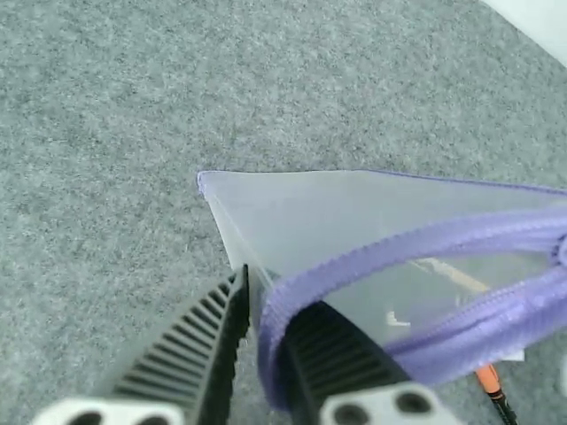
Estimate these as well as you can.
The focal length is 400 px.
### Is the grey carpet @ (116, 98) nearer than 20in to the camera or not?
Yes

### Is pixel (499, 50) nearer than 6in to the camera or not?
No

### Is pixel (253, 103) nearer than 30in to the camera or not?
Yes

### Is pixel (241, 136) nearer than 30in to the camera or not?
Yes

### Is pixel (120, 326) nearer than 5in to the camera or not?
No

